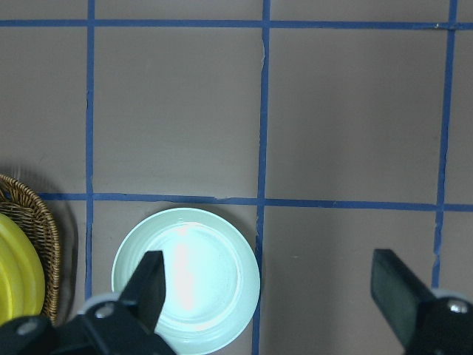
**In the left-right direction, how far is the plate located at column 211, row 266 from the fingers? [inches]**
left: 2.4

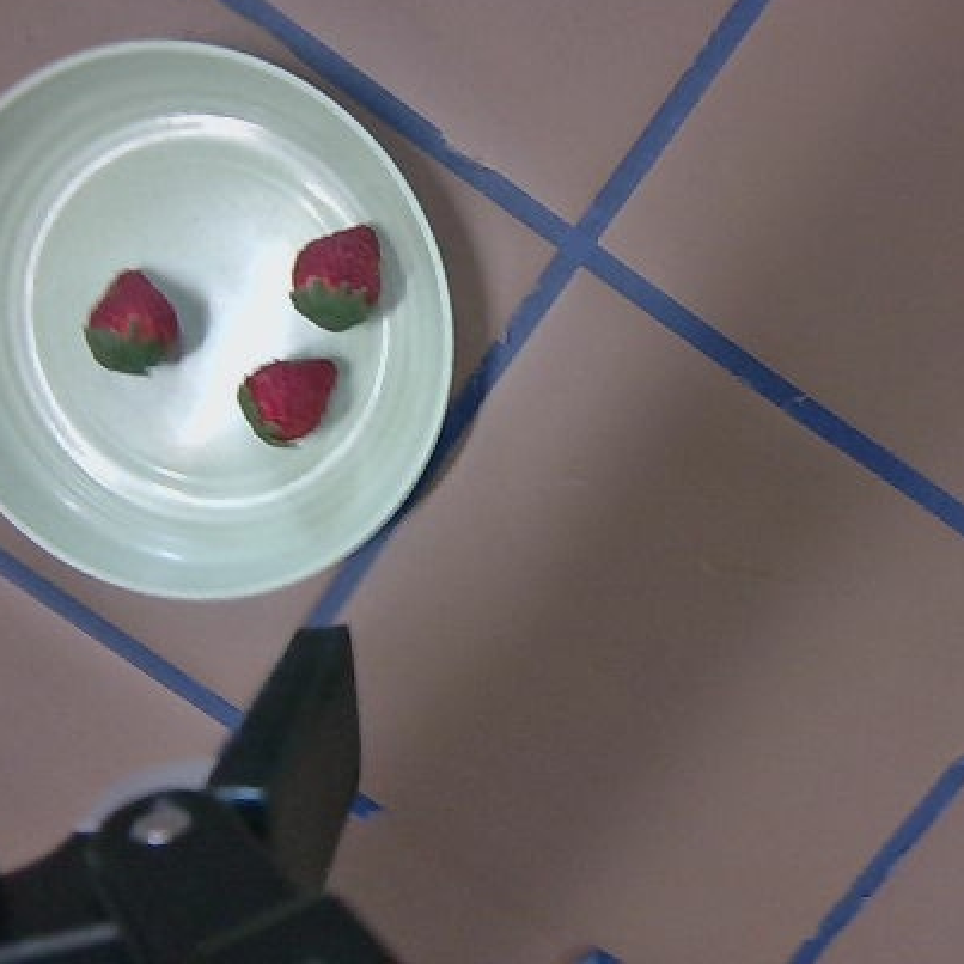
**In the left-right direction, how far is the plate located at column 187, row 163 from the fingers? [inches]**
left: 6.8

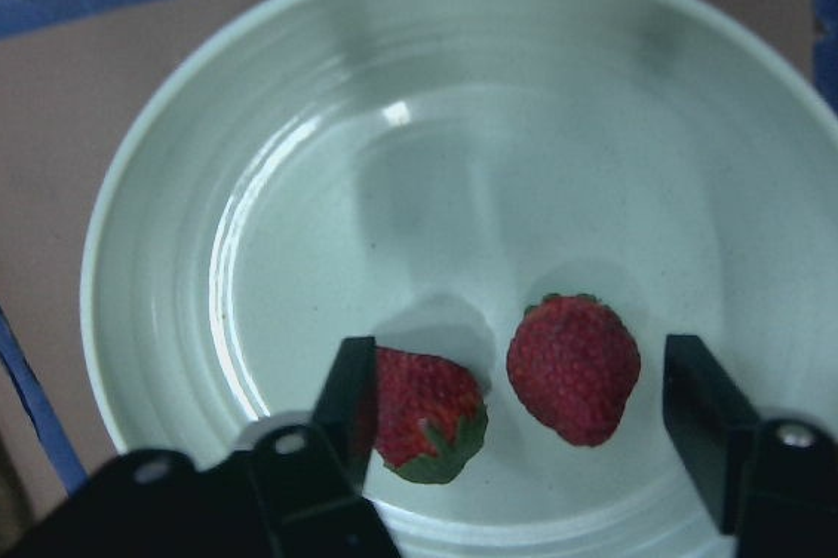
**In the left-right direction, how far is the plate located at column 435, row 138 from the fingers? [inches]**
left: 0.8

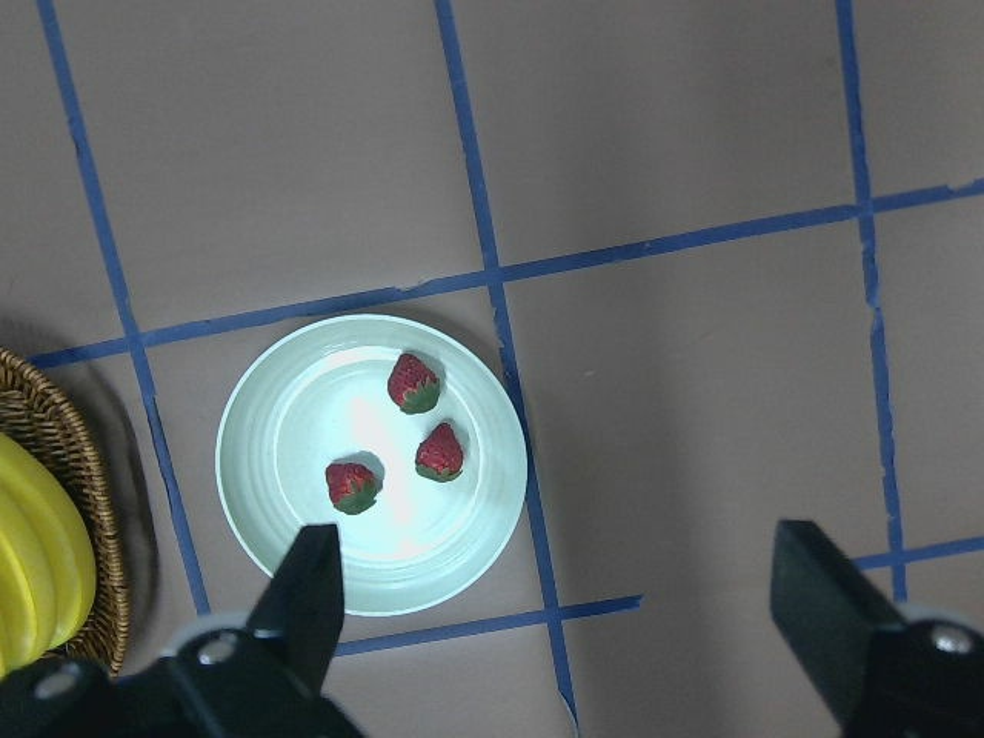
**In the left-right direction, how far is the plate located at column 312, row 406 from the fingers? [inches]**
left: 5.6

